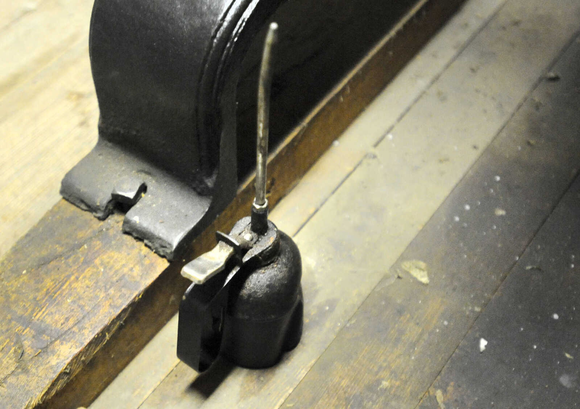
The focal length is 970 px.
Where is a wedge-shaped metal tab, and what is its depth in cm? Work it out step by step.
Location: (208, 264)
Edges: (185, 277), (233, 247)
Span in pixels = √((233 - 185)² + (277 - 247)²) = 57 px
Real span ≈ 3.8 cm
Distance from the camera = focal length × real span / span in pixels = 970 × 3.8 / 57 = 64.7 cm
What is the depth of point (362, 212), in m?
0.868
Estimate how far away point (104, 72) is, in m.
0.728
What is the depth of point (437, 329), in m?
0.783
